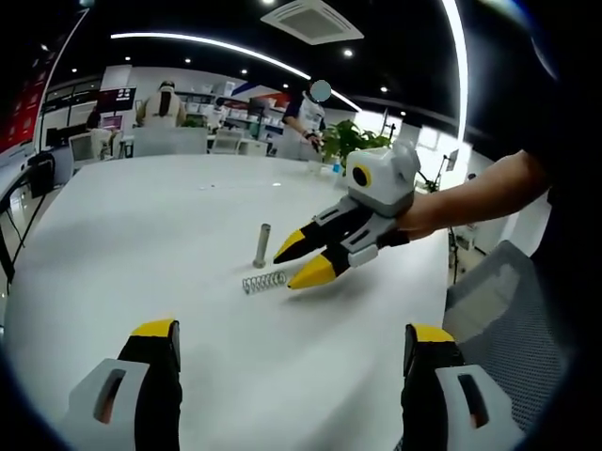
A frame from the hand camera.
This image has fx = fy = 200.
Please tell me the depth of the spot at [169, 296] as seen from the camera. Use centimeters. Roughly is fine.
17 centimeters
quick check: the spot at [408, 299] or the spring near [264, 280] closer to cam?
the spring near [264, 280]
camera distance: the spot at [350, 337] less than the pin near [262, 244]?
yes
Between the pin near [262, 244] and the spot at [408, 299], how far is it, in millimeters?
227 millimeters
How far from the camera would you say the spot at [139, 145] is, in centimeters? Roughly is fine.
71 centimeters
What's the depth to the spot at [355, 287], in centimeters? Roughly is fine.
26 centimeters
